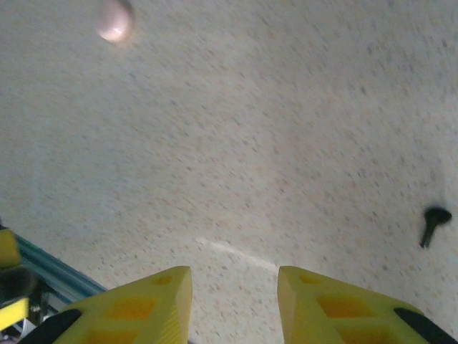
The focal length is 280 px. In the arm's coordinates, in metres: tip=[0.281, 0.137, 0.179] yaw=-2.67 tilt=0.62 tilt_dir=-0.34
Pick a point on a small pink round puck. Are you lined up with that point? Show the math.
Small pink round puck: pixel (117, 21)
Going straight down, the gripper lands at: (318, 209)
Error right in the image ≈ -0.217 m
Error up in the image ≈ 0.206 m
Image right, in the arm's axes = (cos(yaw), sin(yaw)) = (cos(-2.67), sin(-2.67)) = (-0.891, -0.454)
Image up, in the arm's axes = (-sin(yaw), cos(yaw)) = (0.454, -0.891)
Move = error right * image right + error up * image up = -0.217 * (-0.891, -0.454) + 0.206 * (0.454, -0.891) = (0.287, -0.085) m
New position = tip + move = (0.281, 0.137) + (0.287, -0.085) = (0.568, 0.052) m
Length of the move = sqrt(0.287^2 + (-0.085)^2) = 0.299 m
Lined up (within 0.02 m)? 0.299 >= 0.02, so no
